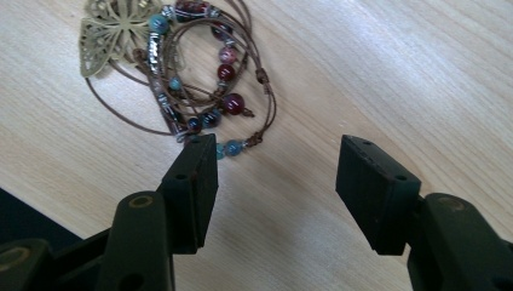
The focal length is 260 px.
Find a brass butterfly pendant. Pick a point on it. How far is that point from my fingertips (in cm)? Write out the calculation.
Where the fingertips would meet: pixel (276, 160), depth ≈ 11.2 cm
Brass butterfly pendant: pixel (114, 30), depth ≈ 11.7 cm
Forward = object depth − fingertip depth = 11.7 − 11.2 = 0.5 cm
Right of the fingertips ≈ -7.3 cm
Down from the fingertips ≈ -5.8 cm
Straight-line distance = √(forward² + right² + down²) = √(0.5² + (-7.3)² + (-5.8)²) = 9.3 cm
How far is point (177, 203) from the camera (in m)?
0.070
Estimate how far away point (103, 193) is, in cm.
13.6
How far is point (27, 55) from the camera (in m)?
0.124
